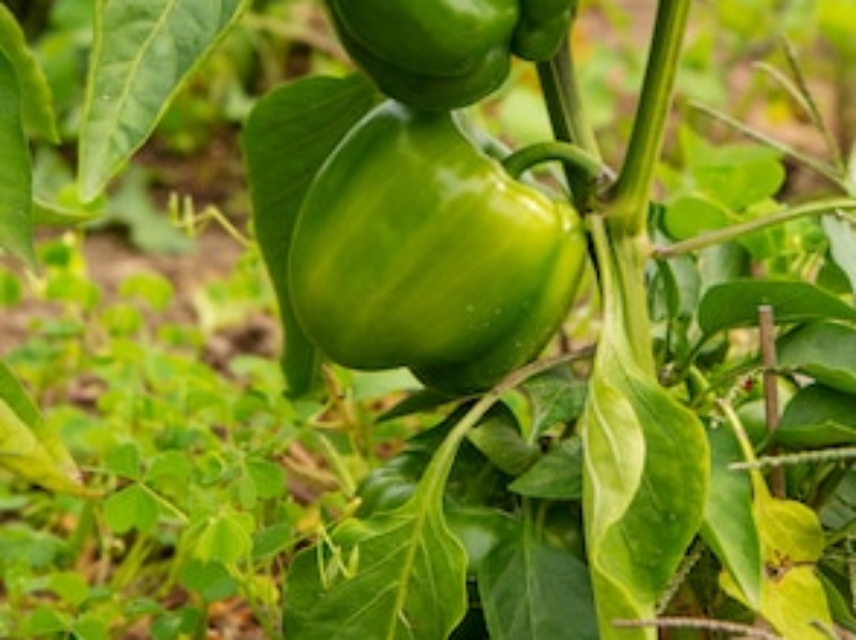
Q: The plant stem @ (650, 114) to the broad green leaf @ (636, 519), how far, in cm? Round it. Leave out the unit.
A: 14
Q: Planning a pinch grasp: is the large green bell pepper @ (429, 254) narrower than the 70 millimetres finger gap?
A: no
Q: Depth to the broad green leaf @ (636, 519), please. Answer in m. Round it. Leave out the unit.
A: 0.93
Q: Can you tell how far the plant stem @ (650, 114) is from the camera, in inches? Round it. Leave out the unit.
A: 40
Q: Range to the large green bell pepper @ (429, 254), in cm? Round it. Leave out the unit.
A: 99
